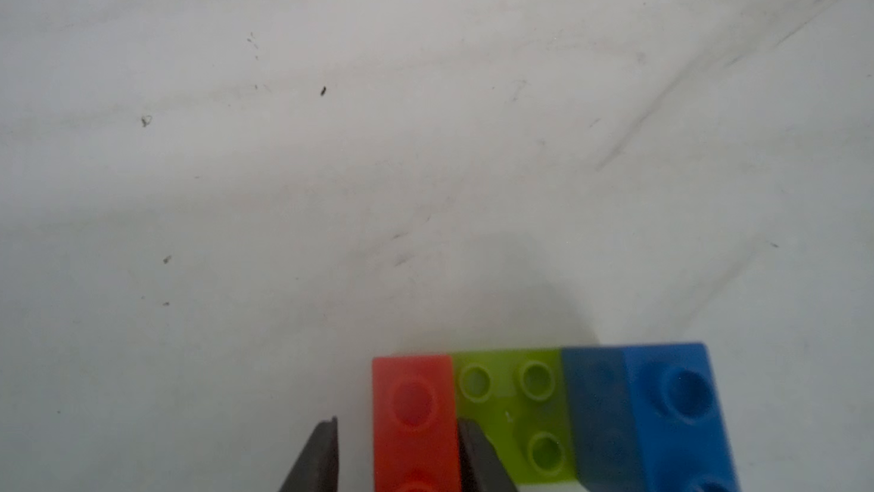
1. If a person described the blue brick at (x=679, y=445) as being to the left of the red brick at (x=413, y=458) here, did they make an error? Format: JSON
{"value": "yes"}
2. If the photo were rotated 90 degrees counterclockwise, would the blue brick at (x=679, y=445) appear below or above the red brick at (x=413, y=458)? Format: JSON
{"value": "above"}
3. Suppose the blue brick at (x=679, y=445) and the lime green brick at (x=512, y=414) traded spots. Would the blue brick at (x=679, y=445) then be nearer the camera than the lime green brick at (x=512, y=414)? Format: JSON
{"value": "no"}
